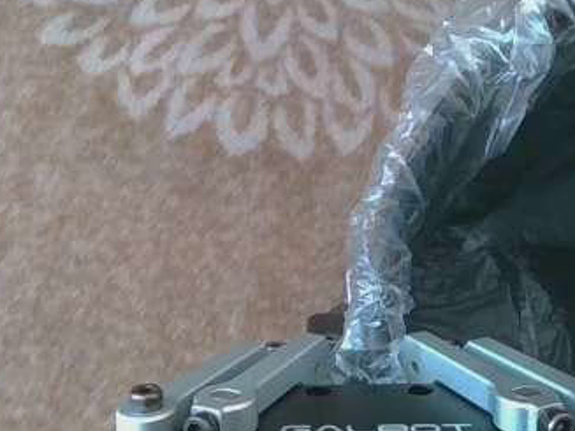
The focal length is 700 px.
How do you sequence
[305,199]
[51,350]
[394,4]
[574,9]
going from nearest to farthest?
[574,9]
[51,350]
[305,199]
[394,4]

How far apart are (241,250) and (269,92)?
13.7 cm

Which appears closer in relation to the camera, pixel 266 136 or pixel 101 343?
pixel 101 343

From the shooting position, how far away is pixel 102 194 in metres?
0.504

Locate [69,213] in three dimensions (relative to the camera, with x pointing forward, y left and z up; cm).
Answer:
(49.6, 15.3, 0.2)

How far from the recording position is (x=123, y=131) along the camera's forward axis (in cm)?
52.7

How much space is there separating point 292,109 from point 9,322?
254mm

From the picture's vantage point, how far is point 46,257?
48.1 cm

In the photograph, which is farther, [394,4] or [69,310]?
[394,4]

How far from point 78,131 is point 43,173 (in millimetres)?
42

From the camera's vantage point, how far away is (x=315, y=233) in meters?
0.505

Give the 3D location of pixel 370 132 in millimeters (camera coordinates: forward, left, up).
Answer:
(545, -66, 66)

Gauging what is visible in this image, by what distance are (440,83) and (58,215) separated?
1.255 ft

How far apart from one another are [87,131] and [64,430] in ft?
0.701

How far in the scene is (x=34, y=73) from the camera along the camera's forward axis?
0.542 m

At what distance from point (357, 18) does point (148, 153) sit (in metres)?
0.219

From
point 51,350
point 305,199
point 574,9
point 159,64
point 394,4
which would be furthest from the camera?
point 394,4

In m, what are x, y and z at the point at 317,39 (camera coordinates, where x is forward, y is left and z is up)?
(0.579, -0.025, 0.149)

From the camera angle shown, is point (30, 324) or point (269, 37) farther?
point (269, 37)

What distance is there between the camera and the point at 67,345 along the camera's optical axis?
18.05 inches

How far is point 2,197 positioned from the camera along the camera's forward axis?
0.497 meters

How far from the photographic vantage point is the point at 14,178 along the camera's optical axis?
0.503 metres

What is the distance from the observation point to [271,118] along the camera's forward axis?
54.2cm
